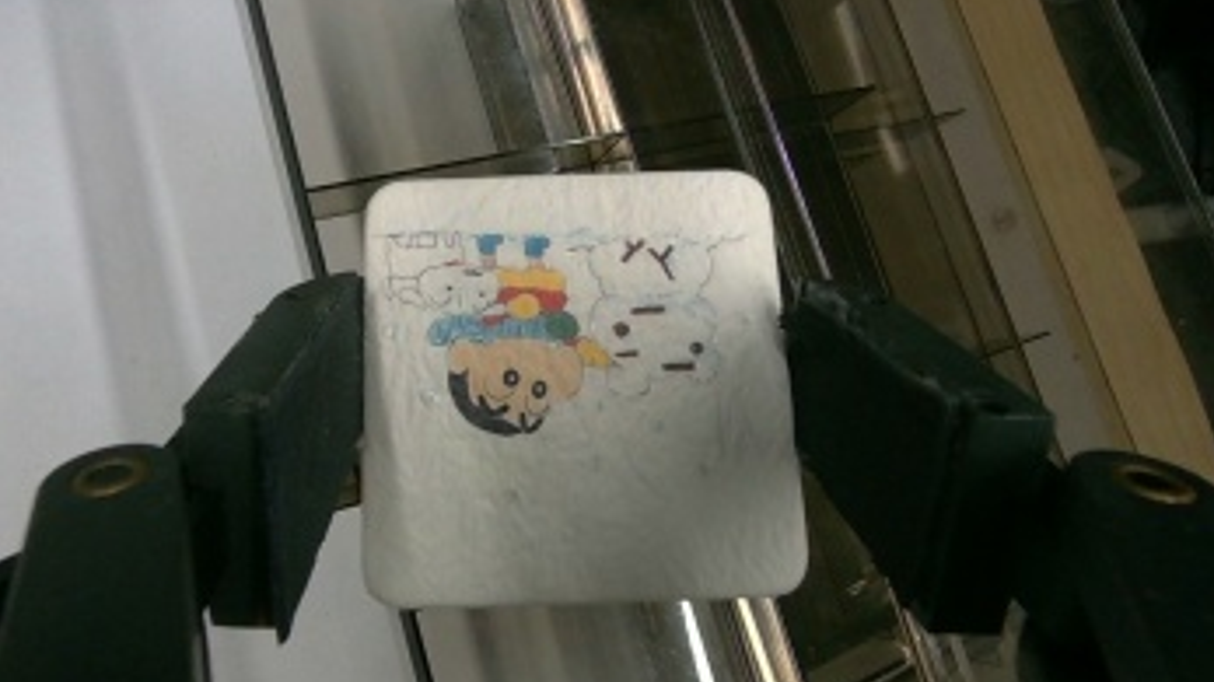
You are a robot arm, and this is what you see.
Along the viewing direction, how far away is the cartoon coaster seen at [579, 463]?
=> Roughly 9.0 centimeters.
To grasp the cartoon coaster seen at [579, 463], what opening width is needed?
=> That'd be about 5.1 centimeters.
